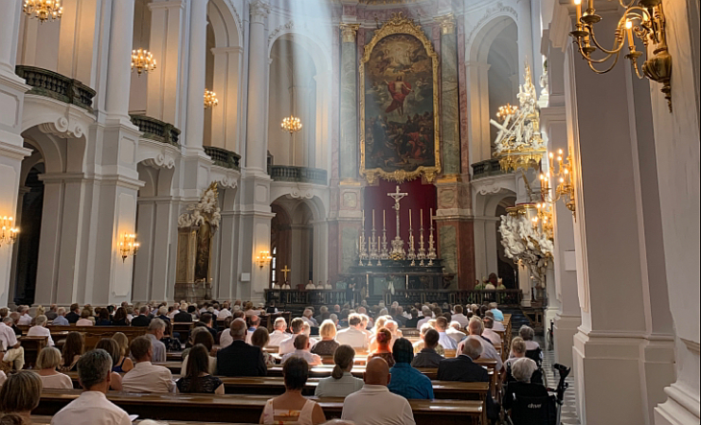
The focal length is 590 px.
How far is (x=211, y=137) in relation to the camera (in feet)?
71.1

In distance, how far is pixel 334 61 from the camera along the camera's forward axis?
24516 mm

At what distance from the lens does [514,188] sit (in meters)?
21.4

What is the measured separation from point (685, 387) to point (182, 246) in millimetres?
16499

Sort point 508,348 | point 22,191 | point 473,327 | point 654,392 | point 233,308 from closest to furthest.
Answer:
point 654,392
point 473,327
point 508,348
point 233,308
point 22,191

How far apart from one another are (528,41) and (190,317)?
51.0ft

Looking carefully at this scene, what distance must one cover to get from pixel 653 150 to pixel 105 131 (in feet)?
40.2

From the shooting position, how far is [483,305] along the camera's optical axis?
641 inches

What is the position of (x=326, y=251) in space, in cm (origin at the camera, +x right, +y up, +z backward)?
(-94, -157, -2370)

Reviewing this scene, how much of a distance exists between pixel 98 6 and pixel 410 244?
1306 cm

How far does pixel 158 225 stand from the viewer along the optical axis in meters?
17.2

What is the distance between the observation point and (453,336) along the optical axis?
25.9ft

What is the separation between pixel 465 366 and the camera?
5.21m

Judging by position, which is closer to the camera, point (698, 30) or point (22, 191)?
point (698, 30)

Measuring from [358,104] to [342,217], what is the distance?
4.75 metres

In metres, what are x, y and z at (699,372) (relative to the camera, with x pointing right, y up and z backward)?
(1.43, -0.66, -2.43)

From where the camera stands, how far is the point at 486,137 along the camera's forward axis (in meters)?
23.3

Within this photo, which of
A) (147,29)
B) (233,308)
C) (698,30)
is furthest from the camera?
(147,29)

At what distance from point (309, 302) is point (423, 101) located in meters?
9.65

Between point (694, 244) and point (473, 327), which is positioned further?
point (473, 327)

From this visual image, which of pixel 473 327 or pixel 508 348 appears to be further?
pixel 508 348

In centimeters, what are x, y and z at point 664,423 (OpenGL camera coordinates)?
(146, -99, -277)

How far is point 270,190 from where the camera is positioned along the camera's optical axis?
23.1 metres
